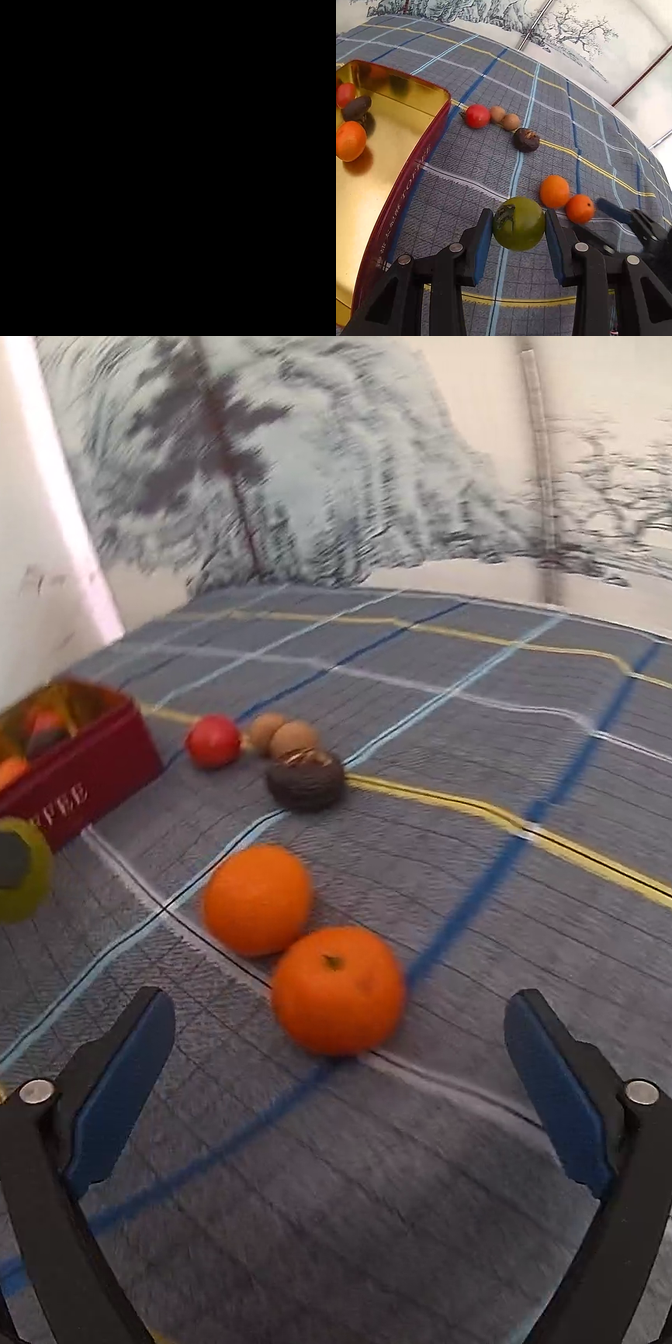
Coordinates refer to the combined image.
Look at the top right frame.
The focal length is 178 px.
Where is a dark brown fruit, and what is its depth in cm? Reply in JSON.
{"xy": [527, 140], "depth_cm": 23.0}
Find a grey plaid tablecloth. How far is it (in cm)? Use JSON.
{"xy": [578, 103], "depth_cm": 43.3}
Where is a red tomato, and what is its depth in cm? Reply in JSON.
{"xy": [477, 116], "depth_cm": 20.6}
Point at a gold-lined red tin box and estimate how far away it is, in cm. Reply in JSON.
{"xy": [406, 180], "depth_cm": 11.8}
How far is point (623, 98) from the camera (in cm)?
68.0
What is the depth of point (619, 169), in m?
0.36
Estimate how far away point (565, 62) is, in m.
0.59
